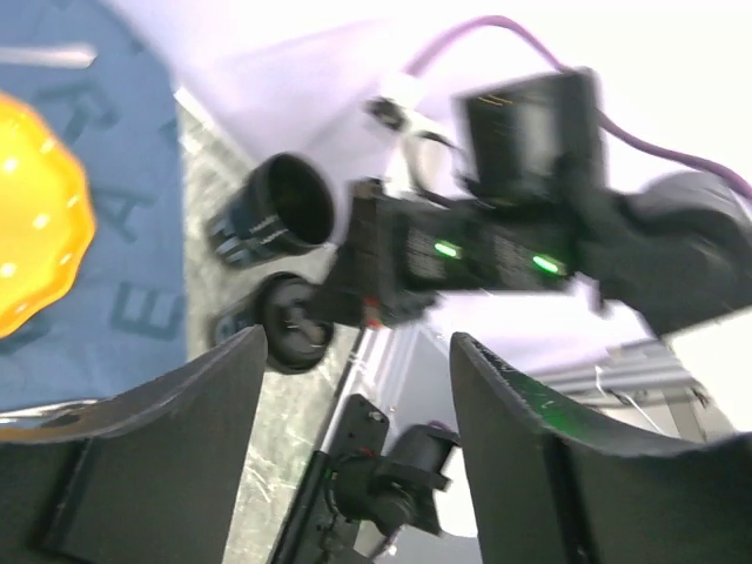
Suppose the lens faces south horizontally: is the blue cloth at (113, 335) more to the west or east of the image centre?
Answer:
east
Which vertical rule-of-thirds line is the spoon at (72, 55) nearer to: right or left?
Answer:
left
